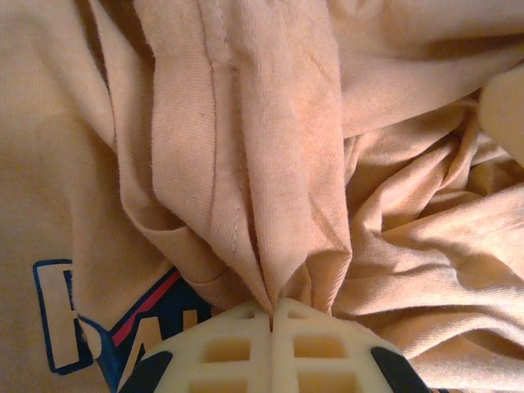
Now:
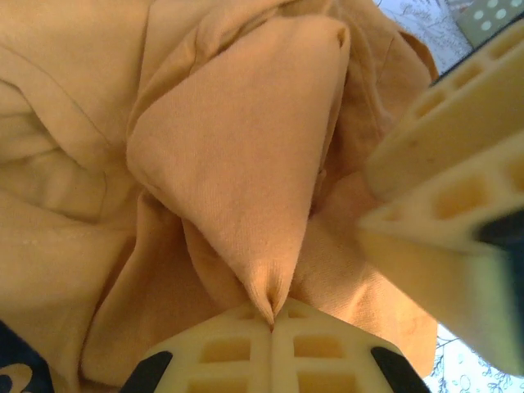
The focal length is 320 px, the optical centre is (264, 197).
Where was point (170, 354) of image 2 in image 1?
on the gripper
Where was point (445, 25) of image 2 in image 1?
out of view
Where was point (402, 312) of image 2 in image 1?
out of view
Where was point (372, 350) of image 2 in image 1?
on the gripper
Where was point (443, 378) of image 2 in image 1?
out of view
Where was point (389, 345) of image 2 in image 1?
on the gripper
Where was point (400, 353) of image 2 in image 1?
on the gripper
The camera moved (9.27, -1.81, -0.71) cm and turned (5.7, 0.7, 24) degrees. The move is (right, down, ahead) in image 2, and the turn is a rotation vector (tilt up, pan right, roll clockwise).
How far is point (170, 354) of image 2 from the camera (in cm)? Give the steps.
Match in image 1: it moves with the camera, so can't triangulate
Depth ≈ 6.2 cm
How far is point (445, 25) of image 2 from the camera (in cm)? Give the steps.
Match in image 1: out of view, so can't triangulate
Depth ≈ 35.7 cm
